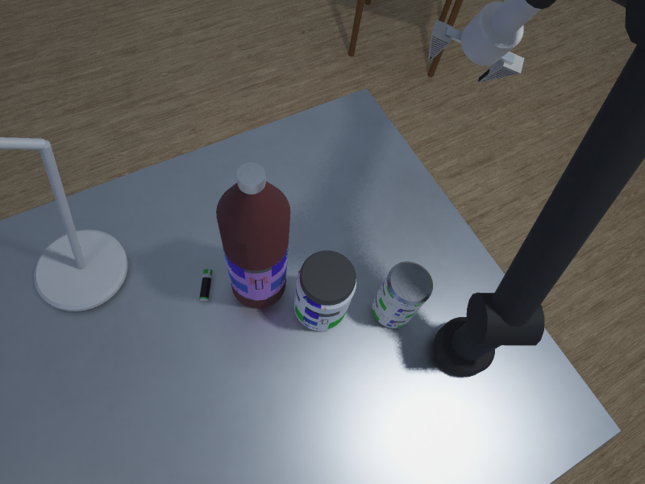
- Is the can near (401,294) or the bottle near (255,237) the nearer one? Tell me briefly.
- Looks like the bottle.
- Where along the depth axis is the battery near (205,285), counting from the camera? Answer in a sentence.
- The camera is 75.2 cm from the battery near (205,285).
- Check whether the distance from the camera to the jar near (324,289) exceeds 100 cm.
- no
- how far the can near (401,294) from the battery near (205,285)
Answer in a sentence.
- My estimate is 30.8 cm.
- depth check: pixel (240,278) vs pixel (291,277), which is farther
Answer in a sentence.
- It's pixel (291,277).
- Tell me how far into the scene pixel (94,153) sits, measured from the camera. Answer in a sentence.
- Its depth is about 185.6 cm.
